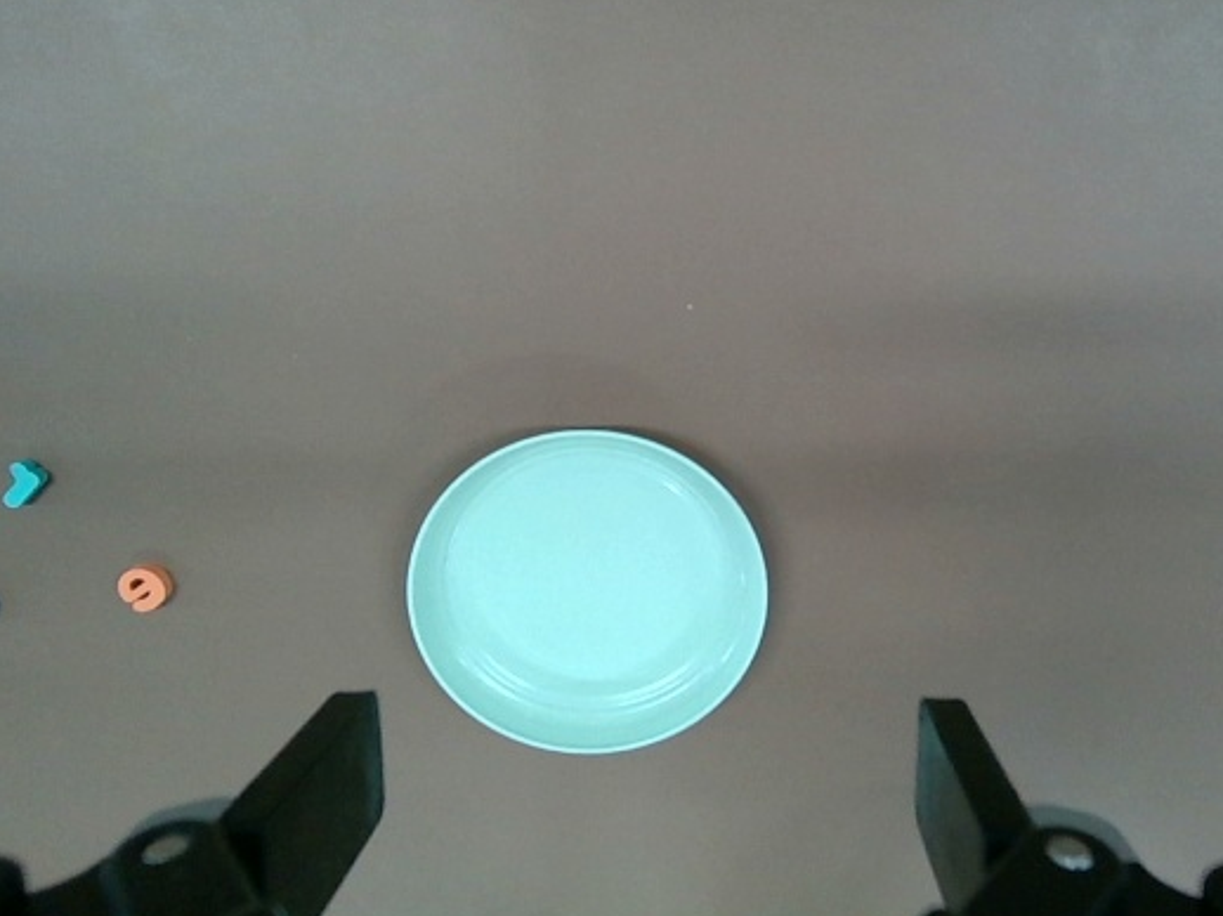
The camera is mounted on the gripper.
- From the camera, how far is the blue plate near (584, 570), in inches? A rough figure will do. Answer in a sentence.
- It's about 20 inches away.
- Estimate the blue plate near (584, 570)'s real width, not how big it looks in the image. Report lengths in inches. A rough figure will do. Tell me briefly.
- Roughly 8 inches.
